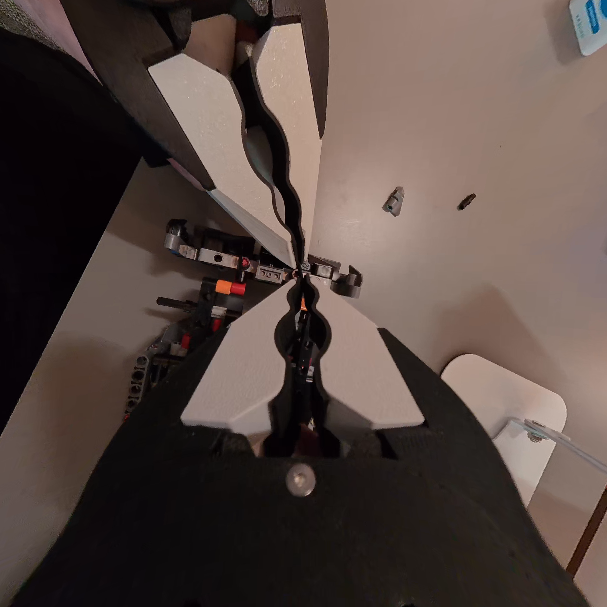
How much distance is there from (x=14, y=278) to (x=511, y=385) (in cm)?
44.6

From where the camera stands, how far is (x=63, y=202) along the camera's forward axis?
199mm

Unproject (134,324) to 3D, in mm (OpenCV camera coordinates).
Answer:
(-123, 16, 186)

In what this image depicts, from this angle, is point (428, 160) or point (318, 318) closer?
point (318, 318)

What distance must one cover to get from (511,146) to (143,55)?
29.5 cm

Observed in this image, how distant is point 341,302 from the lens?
109 millimetres

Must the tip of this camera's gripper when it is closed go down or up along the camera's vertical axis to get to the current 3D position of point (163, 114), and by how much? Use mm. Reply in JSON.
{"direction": "up", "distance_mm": 53}

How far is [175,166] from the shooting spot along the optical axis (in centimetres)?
13.2

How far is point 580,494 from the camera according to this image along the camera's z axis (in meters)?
0.296

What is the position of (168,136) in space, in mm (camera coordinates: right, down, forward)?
(-50, -62, 94)

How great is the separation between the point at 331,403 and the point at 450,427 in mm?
30

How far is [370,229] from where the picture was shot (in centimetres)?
21.6

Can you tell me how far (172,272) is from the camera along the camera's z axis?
7.42 inches

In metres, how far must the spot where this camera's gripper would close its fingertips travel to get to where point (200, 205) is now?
0.102

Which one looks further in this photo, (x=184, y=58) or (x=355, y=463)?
(x=184, y=58)

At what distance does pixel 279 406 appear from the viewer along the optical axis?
71mm

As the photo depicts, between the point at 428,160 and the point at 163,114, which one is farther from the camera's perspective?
the point at 428,160

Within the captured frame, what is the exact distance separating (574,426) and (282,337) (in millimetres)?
381

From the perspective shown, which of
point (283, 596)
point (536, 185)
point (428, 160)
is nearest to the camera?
point (283, 596)

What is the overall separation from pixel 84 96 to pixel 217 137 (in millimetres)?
227

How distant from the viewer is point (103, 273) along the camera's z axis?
17.9cm

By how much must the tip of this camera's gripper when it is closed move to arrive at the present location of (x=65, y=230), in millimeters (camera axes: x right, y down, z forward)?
(-187, -42, 48)

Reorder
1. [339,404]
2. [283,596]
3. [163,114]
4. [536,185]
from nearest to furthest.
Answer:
[283,596], [339,404], [163,114], [536,185]

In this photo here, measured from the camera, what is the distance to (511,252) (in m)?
0.247

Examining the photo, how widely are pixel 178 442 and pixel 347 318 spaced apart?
2.64 inches

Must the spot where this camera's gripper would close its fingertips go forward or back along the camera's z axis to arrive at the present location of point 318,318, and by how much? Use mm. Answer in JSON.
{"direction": "back", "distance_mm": 51}

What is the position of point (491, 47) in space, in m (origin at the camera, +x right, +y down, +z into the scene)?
(0.164, -0.223, 0.222)
